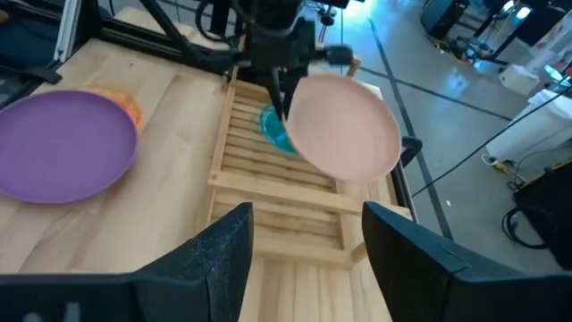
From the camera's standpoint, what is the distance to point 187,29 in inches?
30.71

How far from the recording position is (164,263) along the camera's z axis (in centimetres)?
6.2

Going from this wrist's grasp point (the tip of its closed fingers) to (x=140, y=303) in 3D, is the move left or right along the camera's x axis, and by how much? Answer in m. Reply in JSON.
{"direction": "left", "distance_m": 0.028}

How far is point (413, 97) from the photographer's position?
3112 millimetres

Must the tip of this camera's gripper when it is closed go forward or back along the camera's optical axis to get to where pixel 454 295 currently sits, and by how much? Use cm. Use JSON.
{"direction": "back", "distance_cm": 5.0}

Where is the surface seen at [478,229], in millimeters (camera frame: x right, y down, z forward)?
(1389, 468, 2059)

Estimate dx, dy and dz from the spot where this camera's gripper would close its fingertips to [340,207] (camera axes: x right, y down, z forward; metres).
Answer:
(0.055, 0.032, 0.233)

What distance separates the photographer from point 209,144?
561 millimetres

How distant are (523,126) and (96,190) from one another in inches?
126.95

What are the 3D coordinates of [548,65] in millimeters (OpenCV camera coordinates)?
(3869, -1433, 4225)

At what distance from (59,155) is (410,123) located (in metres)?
2.796

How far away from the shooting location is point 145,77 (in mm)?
622

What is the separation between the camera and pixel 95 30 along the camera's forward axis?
643mm

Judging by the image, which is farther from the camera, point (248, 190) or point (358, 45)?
point (358, 45)

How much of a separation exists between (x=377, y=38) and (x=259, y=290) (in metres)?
4.164

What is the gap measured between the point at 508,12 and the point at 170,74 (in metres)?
5.778

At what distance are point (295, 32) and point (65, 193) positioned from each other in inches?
14.93

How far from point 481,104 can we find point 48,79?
4.231 metres

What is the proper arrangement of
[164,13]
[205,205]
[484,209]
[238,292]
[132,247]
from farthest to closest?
[484,209]
[164,13]
[205,205]
[132,247]
[238,292]

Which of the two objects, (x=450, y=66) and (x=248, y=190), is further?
(x=450, y=66)

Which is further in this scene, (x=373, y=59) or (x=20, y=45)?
(x=373, y=59)

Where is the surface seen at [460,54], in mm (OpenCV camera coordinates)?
(2740, -1697, 4472)

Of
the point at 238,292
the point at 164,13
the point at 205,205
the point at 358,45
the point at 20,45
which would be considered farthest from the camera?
the point at 358,45

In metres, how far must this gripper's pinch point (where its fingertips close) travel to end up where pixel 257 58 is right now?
0.298

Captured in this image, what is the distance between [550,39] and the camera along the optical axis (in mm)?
4234

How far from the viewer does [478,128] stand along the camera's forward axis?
3135 mm

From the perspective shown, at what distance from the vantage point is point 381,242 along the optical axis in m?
0.090
